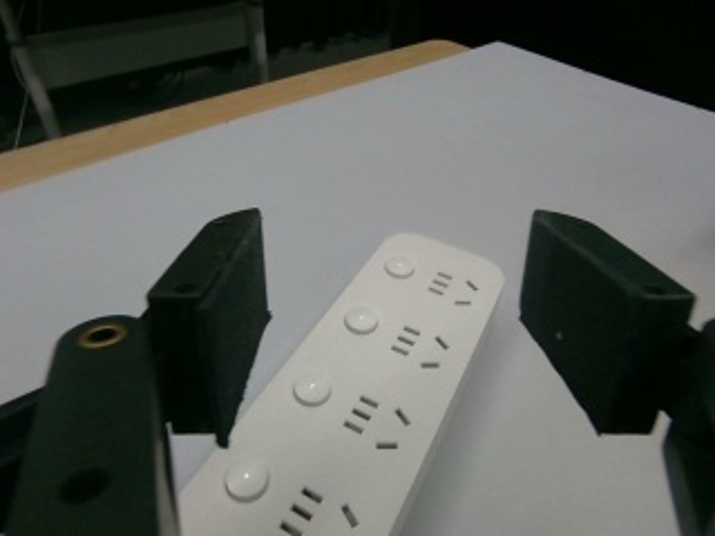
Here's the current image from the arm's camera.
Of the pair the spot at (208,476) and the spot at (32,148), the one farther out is the spot at (32,148).
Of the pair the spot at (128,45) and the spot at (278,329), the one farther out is the spot at (128,45).
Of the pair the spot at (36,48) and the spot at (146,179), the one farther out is the spot at (36,48).
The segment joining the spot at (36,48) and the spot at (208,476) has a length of 194.0 cm.
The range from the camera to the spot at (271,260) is 30.1 cm.
